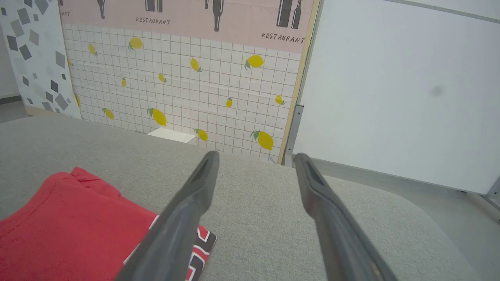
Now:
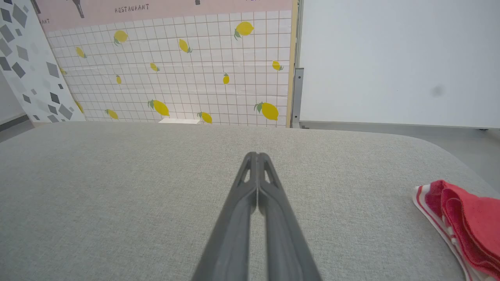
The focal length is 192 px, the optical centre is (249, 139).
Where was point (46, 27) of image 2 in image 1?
[64, 18]
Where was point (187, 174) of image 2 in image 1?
hidden
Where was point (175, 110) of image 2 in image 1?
[173, 122]
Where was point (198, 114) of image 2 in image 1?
[195, 130]
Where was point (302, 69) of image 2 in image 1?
[302, 107]
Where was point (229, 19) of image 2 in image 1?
[242, 50]
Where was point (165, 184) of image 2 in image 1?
[152, 208]
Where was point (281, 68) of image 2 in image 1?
[283, 102]
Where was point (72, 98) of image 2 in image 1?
[72, 90]
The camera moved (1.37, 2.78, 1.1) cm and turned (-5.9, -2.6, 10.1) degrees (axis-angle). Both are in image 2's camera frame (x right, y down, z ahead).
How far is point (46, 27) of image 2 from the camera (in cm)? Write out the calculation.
Match in image 1: (64, 18)
Lens distortion: too large to triangulate
Depth by eye: about 91.1 cm
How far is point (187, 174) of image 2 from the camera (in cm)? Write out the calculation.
Match in image 1: hidden, so can't triangulate
Depth by eye: about 30.1 cm
